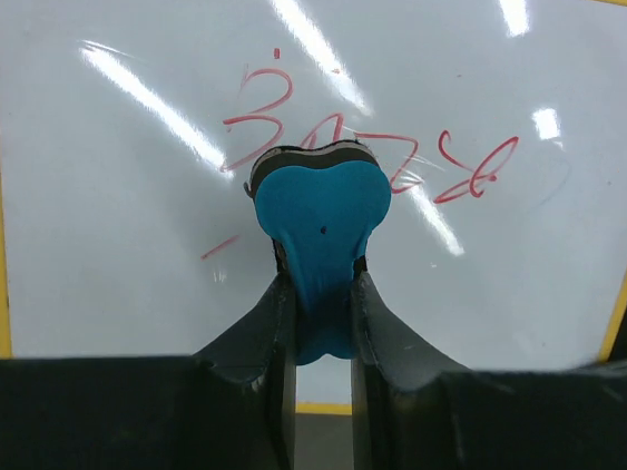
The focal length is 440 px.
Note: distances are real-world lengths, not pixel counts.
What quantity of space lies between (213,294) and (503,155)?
0.147m

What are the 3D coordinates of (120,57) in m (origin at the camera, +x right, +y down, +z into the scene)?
(-0.077, -0.071, 0.173)

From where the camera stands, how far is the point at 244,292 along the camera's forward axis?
0.206 m

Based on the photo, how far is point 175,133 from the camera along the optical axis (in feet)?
0.598

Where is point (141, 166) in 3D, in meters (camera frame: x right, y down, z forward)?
(-0.073, -0.029, 0.186)

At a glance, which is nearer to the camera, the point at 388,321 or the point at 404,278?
the point at 388,321

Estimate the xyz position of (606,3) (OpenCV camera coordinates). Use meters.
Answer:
(0.119, -0.094, 0.171)

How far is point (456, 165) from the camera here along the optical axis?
0.190 metres

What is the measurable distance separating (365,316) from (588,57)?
158 millimetres

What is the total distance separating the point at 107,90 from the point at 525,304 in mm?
214

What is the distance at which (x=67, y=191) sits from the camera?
0.188 metres

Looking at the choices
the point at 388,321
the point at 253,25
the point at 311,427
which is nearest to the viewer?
the point at 388,321

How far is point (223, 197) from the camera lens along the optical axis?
191mm

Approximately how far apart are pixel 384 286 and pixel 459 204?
0.169ft

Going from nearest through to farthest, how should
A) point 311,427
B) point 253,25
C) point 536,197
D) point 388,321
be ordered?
1. point 388,321
2. point 253,25
3. point 536,197
4. point 311,427

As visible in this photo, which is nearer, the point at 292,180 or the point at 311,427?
the point at 292,180

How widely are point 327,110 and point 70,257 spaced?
132mm

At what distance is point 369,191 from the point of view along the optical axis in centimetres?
11.3

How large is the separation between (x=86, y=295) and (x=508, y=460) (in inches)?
8.25

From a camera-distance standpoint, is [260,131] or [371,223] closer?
[371,223]

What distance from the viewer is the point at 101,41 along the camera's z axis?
6.76 inches

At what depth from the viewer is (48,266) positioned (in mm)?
198

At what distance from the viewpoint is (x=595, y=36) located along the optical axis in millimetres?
175
